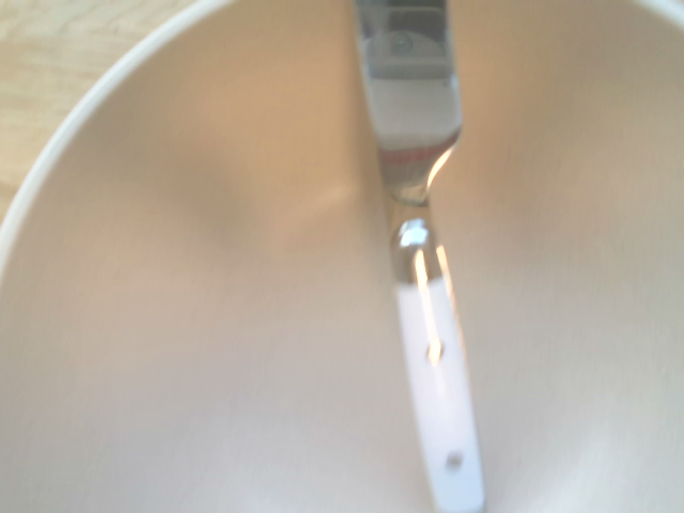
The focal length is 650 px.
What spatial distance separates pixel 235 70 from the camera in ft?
0.521

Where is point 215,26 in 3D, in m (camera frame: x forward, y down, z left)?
(0.145, -0.050, 0.028)

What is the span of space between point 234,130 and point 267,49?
2.6 centimetres

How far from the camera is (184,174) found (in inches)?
6.91

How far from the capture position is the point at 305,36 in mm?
159

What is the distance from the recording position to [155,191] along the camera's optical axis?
0.564ft

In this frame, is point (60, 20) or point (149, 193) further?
point (60, 20)

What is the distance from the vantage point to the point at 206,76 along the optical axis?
15.6 centimetres

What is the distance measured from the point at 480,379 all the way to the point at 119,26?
174 mm

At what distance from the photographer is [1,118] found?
22.8cm

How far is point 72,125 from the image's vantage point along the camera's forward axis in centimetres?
14.2

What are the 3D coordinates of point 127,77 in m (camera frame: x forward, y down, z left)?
(0.143, -0.038, 0.047)

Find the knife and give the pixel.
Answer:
(428,321)

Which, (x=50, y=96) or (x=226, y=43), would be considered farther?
(x=50, y=96)

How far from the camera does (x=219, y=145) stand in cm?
17.6

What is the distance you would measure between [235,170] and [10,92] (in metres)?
0.101

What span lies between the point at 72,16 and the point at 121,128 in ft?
0.346
